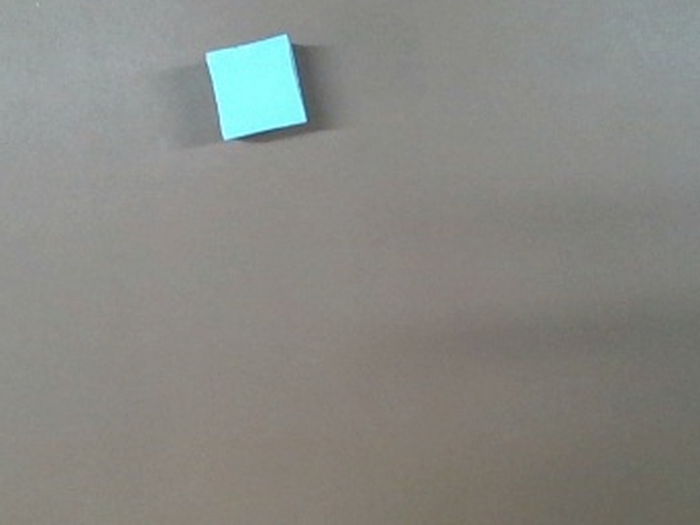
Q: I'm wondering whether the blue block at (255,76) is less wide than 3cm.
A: No
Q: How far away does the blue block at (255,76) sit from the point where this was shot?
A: Around 53.8cm
